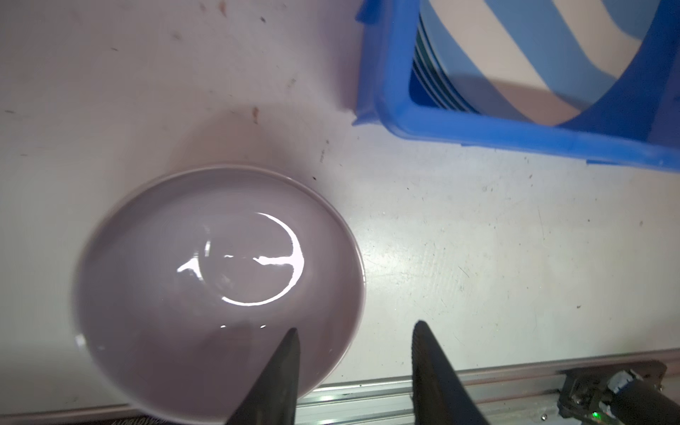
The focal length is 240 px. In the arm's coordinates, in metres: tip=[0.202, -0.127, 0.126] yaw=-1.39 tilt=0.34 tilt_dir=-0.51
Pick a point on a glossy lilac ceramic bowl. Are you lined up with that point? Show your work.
Glossy lilac ceramic bowl: at (217, 279)
Where the gripper would land: (309, 242)
Error right in the image ≈ -0.073 m
Error up in the image ≈ -0.021 m
Image right, in the arm's axes = (cos(yaw), sin(yaw)) = (cos(-1.39), sin(-1.39)) = (0.180, -0.984)
Image up, in the arm's axes = (-sin(yaw), cos(yaw)) = (0.984, 0.180)
Move = error right · image right + error up · image up = -0.073 · (0.180, -0.984) + (-0.021) · (0.984, 0.180) = (-0.034, 0.068) m
Target = tip + move = (0.202, -0.127) + (-0.034, 0.068) = (0.168, -0.059) m
Distance to move = √((-0.034)² + 0.068²) = 0.076 m
Lined up (within 0.02 m)? 0.076 ≥ 0.02, so no
